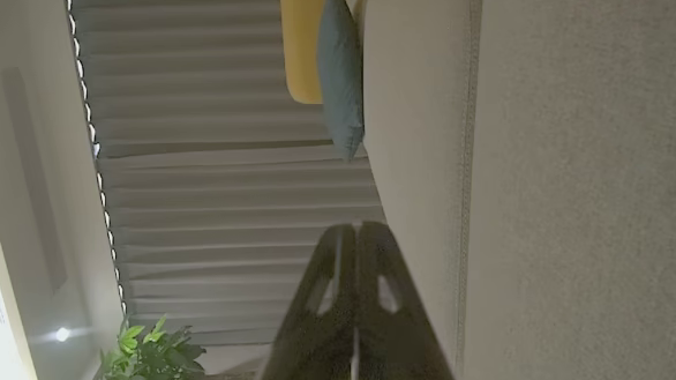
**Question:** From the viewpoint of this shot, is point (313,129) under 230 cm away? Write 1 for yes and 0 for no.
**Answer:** 0

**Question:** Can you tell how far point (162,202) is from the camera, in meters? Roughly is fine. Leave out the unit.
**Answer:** 4.11

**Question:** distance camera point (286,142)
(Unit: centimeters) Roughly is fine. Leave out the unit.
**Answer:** 401

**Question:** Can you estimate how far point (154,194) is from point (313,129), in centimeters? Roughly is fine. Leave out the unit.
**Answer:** 123

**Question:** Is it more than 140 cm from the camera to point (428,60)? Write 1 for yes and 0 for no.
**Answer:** 0

